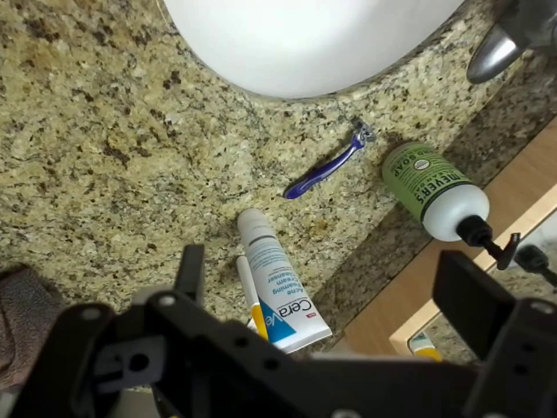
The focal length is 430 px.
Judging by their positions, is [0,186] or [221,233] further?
[221,233]

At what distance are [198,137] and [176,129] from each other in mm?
26

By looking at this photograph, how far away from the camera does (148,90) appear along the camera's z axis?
1.331ft

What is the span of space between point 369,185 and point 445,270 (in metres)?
0.409

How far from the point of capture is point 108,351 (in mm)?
102

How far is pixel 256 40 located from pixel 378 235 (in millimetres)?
320

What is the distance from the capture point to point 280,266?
1.466 feet

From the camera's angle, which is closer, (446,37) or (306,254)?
(446,37)

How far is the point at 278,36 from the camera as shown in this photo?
417 mm

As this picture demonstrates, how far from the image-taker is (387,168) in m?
0.527

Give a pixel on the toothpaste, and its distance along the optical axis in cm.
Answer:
[278, 278], 43.6 cm

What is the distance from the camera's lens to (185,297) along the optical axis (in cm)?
11.9

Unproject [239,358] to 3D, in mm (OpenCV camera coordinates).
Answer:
(-8, 30, 85)

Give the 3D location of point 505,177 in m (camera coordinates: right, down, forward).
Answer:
(0.243, -0.033, 0.481)

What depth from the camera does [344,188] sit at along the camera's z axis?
21.69 inches

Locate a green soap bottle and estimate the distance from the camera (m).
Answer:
(434, 191), 0.459 m

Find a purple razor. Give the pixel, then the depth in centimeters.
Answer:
[325,170], 50.0 centimeters

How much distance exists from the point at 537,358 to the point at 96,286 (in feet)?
1.733

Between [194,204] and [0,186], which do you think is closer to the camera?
[0,186]

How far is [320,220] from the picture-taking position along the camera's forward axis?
573 mm
